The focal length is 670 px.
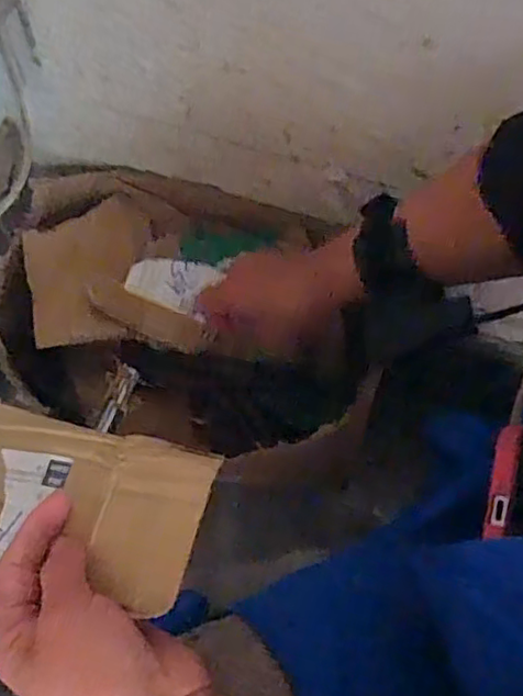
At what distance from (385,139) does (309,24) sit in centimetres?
10.3

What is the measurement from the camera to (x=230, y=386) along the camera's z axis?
25.57 inches

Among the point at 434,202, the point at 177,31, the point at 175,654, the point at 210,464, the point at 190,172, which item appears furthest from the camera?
the point at 190,172

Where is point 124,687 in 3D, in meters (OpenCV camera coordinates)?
(-0.052, 0.128, 0.240)

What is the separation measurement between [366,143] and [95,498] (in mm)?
345

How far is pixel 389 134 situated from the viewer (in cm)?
51.2

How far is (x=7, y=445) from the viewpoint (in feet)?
1.175

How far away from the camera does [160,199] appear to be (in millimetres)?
652

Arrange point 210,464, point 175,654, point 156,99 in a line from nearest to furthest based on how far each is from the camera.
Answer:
1. point 175,654
2. point 210,464
3. point 156,99

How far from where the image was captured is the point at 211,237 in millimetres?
656

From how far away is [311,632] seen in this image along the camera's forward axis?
1.052 ft

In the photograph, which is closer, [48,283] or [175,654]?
[175,654]

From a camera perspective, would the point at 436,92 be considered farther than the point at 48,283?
No

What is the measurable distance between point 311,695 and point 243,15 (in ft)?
1.359

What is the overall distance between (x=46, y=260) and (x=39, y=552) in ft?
1.153

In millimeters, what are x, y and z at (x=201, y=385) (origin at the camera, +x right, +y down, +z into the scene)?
(-59, 38, 647)

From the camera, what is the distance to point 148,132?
1.944ft

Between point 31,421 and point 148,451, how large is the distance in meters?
0.080

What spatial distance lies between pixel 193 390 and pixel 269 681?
37.1 cm

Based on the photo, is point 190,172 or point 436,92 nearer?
point 436,92

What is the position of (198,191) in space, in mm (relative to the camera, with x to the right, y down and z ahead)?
(-61, -145, 639)

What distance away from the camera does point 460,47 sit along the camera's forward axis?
1.428ft

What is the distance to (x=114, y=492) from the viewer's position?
0.319 metres
